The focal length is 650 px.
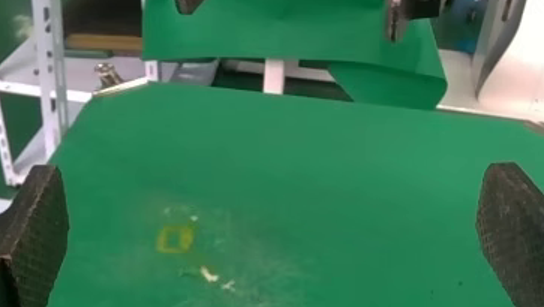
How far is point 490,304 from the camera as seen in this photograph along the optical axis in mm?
576

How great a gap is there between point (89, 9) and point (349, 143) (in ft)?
5.13

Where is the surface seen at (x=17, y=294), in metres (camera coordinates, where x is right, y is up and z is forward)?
(-0.048, -0.026, 0.119)

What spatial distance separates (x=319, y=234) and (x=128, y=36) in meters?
1.47

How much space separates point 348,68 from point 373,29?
116 mm

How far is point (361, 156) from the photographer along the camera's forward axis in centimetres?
74.4

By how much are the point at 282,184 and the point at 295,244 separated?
3.57 inches

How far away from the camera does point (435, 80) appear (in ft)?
4.81

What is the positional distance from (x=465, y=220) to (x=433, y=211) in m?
0.03

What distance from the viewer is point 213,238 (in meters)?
0.61

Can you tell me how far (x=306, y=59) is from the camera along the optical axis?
4.988 feet

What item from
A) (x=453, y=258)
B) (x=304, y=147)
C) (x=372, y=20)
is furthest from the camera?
(x=372, y=20)

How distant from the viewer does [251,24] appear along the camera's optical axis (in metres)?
1.46

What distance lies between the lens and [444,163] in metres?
0.75

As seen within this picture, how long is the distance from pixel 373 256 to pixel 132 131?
12.22 inches

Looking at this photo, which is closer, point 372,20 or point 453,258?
point 453,258

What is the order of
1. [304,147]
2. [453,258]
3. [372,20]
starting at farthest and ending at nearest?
[372,20] > [304,147] > [453,258]

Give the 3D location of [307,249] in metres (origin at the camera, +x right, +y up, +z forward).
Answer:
(0.032, -0.088, 0.608)

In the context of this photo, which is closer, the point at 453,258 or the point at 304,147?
the point at 453,258

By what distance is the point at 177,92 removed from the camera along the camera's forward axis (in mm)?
825

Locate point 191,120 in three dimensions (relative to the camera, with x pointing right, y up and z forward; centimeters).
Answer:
(-9.8, 4.0, 77.5)

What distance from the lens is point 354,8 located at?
1.46m
